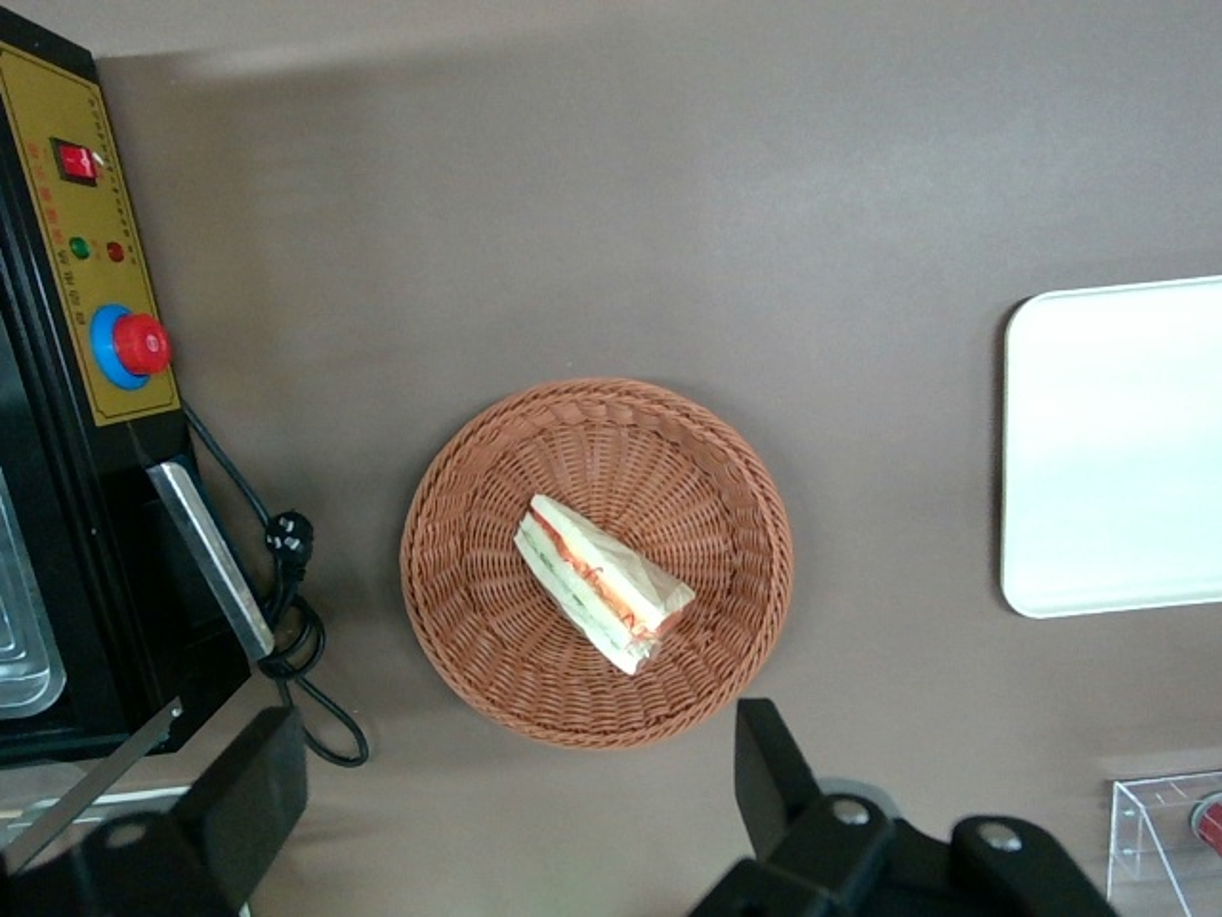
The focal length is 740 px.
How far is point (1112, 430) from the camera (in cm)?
58.4
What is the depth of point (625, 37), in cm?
52.7
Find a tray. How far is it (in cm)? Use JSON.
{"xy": [1117, 449], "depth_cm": 58.8}
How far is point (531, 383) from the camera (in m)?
0.579
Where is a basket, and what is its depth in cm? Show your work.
Location: (478, 631)
Edge pixels: (400, 563), (793, 563)
Apparent size = 793 - 400 = 393 px
Actual size ~ 29.2 cm
Distance from the camera = focal length * actual size / apparent size = 740 * 29.2 / 393 = 55.0 cm
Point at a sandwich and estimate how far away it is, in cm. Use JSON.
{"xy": [602, 583], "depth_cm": 51.3}
